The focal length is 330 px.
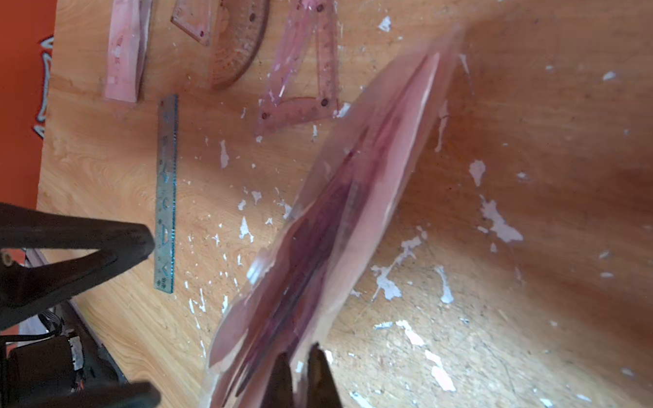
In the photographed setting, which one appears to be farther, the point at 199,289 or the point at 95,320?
the point at 95,320

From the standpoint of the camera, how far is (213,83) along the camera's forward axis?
0.240m

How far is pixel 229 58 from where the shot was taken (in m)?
0.229

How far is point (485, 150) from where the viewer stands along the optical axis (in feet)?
0.453

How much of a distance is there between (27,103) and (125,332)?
455 mm

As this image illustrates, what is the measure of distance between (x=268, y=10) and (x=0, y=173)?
0.594 metres

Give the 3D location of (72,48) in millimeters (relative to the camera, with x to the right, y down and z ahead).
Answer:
(-362, -206, 426)

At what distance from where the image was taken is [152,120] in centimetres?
29.5

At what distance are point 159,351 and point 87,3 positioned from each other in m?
0.419

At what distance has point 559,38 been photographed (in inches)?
4.87

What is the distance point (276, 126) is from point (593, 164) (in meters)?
0.153

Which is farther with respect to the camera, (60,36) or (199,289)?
(60,36)

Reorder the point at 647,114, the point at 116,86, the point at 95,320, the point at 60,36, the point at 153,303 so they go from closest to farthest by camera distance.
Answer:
the point at 647,114 → the point at 153,303 → the point at 116,86 → the point at 95,320 → the point at 60,36

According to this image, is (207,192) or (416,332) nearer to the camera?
(416,332)

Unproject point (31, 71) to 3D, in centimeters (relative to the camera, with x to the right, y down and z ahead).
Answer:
(-49.8, -20.8, 50.2)

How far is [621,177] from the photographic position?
11.6cm

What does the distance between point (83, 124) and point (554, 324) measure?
19.64 inches

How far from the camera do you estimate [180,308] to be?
0.265 metres

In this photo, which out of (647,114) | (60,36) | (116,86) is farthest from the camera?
(60,36)

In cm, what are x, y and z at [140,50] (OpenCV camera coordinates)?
(-18.7, -14.4, 30.6)

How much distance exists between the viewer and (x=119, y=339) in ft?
1.084

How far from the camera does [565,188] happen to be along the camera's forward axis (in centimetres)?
12.4

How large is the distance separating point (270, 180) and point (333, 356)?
4.01 inches
